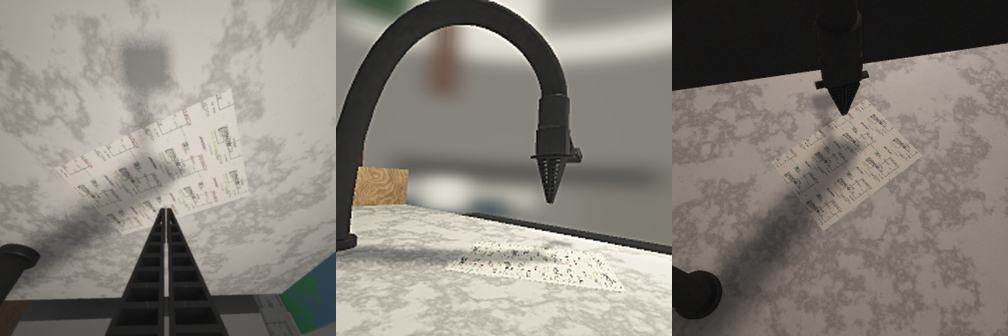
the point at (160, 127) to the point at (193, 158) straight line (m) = 0.076
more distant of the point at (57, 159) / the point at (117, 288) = point at (117, 288)
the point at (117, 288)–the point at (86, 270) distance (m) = 0.161
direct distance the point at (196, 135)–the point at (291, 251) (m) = 0.474
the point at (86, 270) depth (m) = 0.450
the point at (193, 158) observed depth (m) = 0.253
